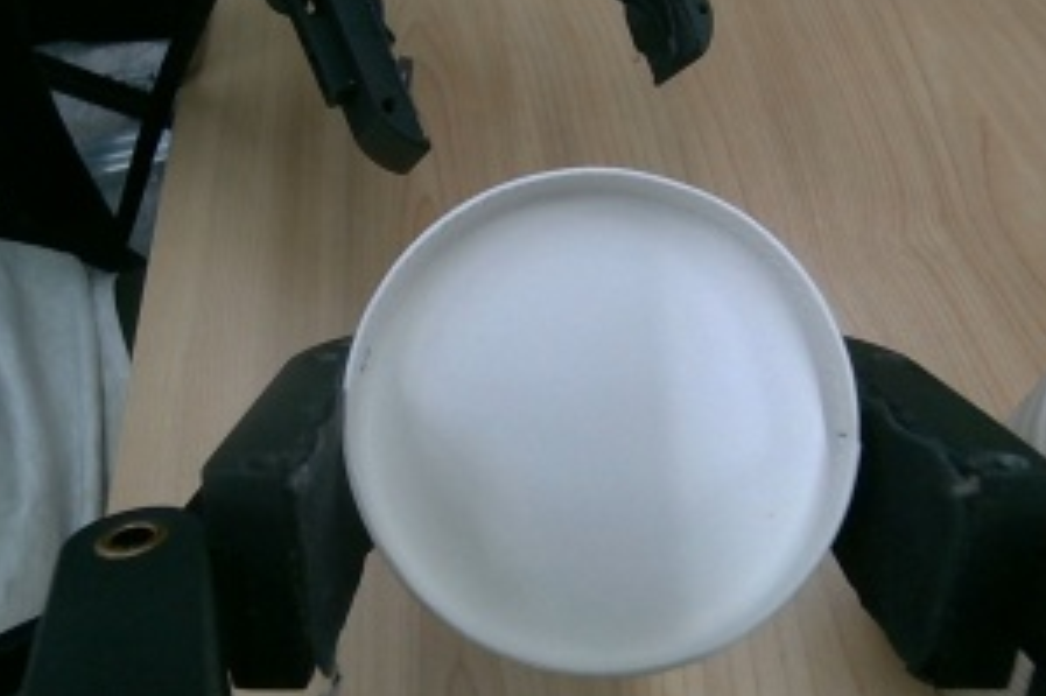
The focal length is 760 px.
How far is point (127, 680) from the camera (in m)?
0.053
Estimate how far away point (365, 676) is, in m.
0.232
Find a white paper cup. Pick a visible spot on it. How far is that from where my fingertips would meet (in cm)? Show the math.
Where the fingertips would meet: pixel (590, 393), depth ~ 11.2 cm
White paper cup: pixel (599, 389), depth ~ 8.3 cm
Forward = object depth - fingertip depth = 8.3 - 11.2 = -2.9 cm
Right of the fingertips ~ -0.1 cm
Down from the fingertips ~ -0.2 cm
Total distance = sqrt(forward**2 + right**2 + down**2) = sqrt((-2.9)**2 + (-0.1)**2 + (-0.2)**2) = 2.9 cm
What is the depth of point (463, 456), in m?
0.082
